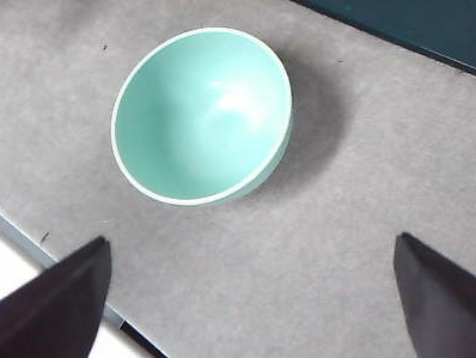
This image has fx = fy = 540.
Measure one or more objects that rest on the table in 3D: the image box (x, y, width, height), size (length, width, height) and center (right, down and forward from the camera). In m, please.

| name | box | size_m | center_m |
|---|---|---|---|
| mint green bowl | [111, 28, 181, 178] | [0.116, 0.114, 0.057] | [-0.016, -0.037, 0.359] |

